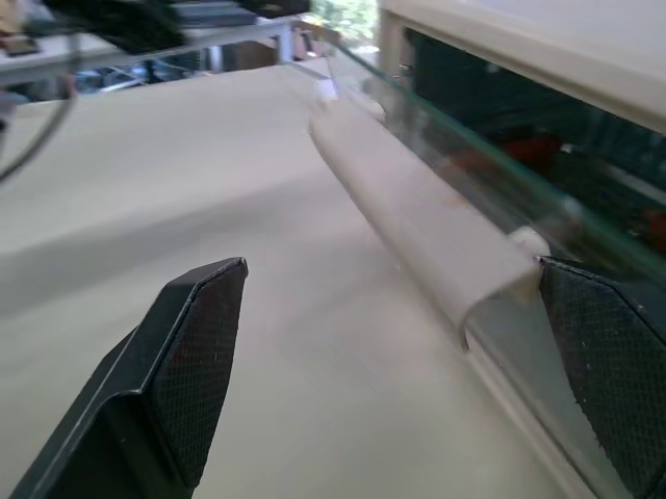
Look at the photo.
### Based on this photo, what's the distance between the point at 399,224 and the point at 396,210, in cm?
0.6cm

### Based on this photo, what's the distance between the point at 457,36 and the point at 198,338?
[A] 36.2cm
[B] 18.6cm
[B] 18.6cm

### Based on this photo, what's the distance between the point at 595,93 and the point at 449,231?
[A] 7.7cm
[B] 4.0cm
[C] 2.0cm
[A] 7.7cm

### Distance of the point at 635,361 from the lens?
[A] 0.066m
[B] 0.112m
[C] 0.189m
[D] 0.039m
[A] 0.066m

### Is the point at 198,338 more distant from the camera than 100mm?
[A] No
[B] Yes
[A] No

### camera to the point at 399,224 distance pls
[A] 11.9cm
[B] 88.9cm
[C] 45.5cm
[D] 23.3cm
[A] 11.9cm

